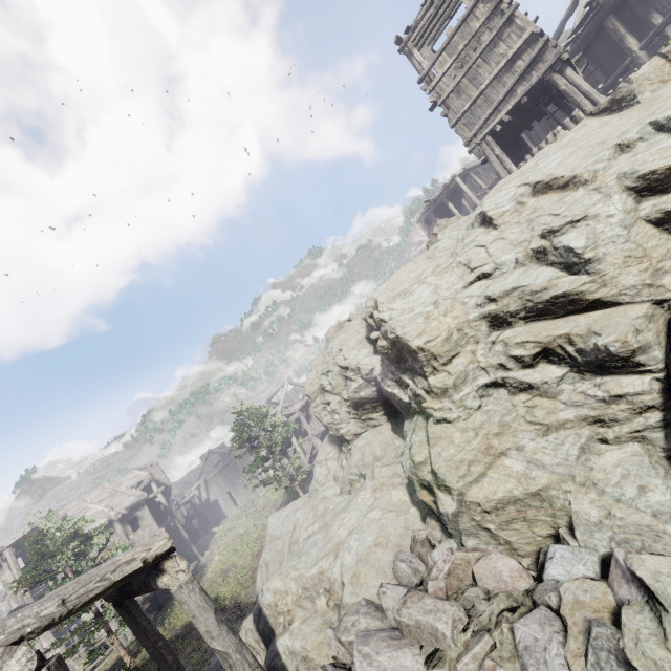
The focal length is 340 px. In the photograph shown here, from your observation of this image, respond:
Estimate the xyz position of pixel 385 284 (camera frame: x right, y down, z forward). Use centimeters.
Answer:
(135, -138, 909)

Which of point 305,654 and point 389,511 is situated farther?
point 389,511

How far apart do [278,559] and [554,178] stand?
1452 cm

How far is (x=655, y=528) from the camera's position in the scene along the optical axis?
4.28 metres

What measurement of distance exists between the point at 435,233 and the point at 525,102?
526cm

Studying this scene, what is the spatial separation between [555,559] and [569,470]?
4.16 feet

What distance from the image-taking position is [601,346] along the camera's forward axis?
16.4ft

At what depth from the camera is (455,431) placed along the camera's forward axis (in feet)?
20.8

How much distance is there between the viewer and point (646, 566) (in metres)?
3.62

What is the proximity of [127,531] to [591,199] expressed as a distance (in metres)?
32.8

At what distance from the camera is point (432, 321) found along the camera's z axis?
22.4 ft

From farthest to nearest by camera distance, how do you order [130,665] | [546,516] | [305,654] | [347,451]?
[130,665] > [347,451] > [305,654] > [546,516]

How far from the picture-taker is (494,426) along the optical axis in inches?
237

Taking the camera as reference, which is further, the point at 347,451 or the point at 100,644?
the point at 100,644

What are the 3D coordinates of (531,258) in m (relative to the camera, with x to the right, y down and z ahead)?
(3.57, -1.41, 6.12)

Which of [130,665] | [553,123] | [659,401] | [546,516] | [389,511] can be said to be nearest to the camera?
[659,401]

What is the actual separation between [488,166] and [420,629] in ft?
118

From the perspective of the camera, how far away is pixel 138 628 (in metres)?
8.72

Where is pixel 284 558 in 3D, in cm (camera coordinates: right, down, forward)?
(-187, 820, 1235)

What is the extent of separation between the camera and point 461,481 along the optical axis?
5.93m

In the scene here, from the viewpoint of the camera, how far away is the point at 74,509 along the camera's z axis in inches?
1050

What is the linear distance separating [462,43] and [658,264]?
12474 mm

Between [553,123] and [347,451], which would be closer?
[347,451]
